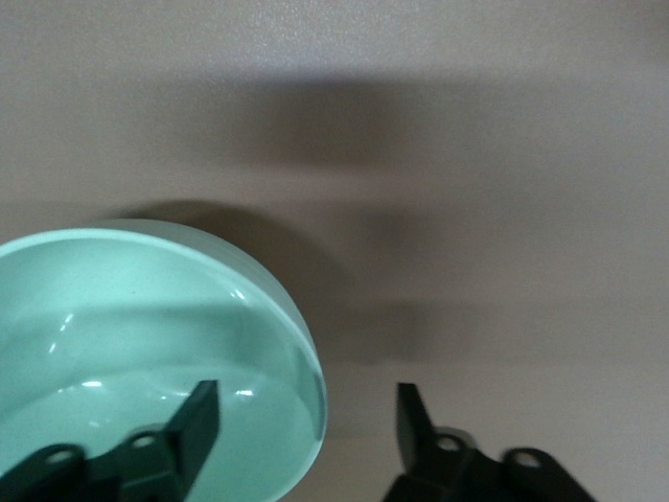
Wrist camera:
claw tip to the green bowl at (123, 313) distance (m)	0.086
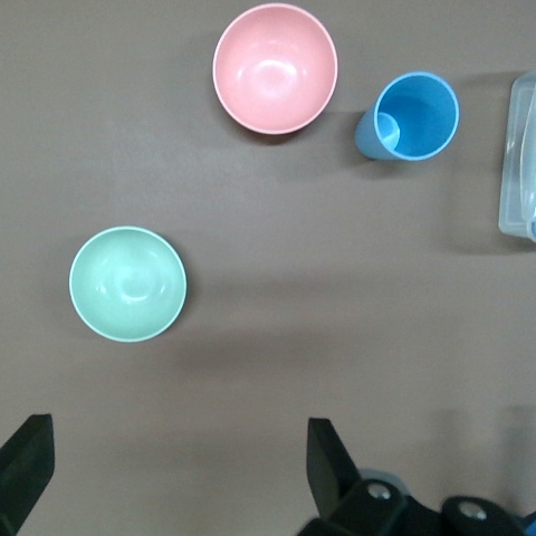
claw tip to the green bowl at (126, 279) distance (m)	0.398
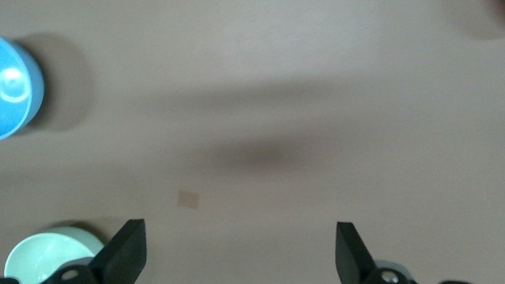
claw tip to the blue bowl at (16, 100) distance (m)	0.427
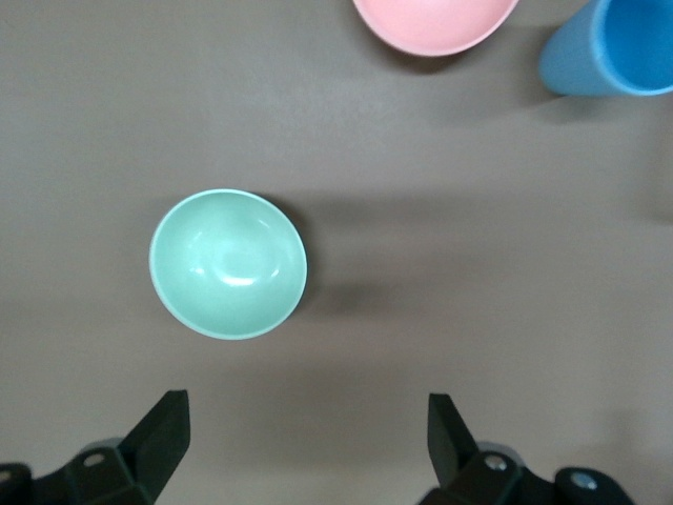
claw tip to the blue cup at (613, 49) distance (m)	0.375
